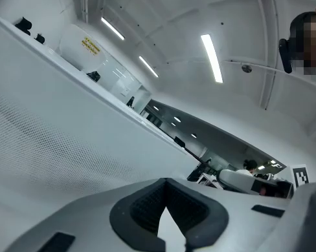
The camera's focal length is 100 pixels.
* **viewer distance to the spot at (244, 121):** 234 cm
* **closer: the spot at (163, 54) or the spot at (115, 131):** the spot at (115, 131)
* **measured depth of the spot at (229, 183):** 13 cm
